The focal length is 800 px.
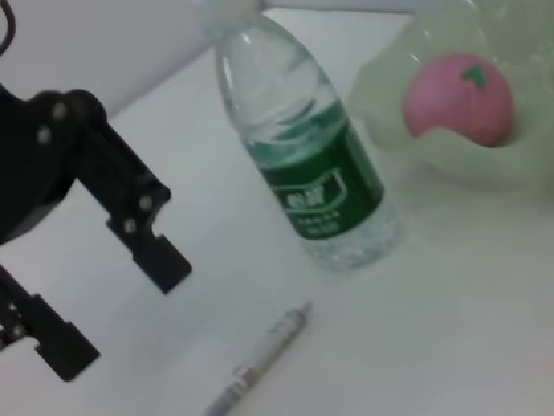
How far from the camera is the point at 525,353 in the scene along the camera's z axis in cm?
36.8

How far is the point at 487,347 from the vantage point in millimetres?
381

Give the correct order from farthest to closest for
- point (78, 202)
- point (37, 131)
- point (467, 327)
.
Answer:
1. point (78, 202)
2. point (467, 327)
3. point (37, 131)

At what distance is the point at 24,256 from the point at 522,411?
0.50 m

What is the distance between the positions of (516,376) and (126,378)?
24.9 cm

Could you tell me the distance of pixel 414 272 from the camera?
1.478 feet

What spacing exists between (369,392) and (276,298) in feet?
0.38

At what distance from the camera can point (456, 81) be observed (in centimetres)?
48.4

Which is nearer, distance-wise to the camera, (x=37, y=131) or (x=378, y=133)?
(x=37, y=131)

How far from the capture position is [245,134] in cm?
44.1

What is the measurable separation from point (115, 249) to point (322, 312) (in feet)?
0.80

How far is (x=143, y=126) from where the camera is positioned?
85.0cm

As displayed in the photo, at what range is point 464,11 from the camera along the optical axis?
57.8 centimetres

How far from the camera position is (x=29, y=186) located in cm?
32.2

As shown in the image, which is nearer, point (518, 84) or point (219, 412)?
point (219, 412)

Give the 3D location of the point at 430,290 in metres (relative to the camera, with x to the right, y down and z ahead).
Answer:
(0.083, 0.045, 0.432)

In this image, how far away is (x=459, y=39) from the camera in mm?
579

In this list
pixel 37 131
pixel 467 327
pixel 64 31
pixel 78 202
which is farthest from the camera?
pixel 64 31

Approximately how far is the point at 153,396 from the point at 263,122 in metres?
0.18

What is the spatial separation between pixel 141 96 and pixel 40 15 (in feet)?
0.46

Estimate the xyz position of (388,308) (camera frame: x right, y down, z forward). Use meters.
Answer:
(0.061, 0.055, 0.438)

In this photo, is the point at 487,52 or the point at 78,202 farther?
the point at 78,202

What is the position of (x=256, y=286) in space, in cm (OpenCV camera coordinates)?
(-1.3, 5.0, 51.5)
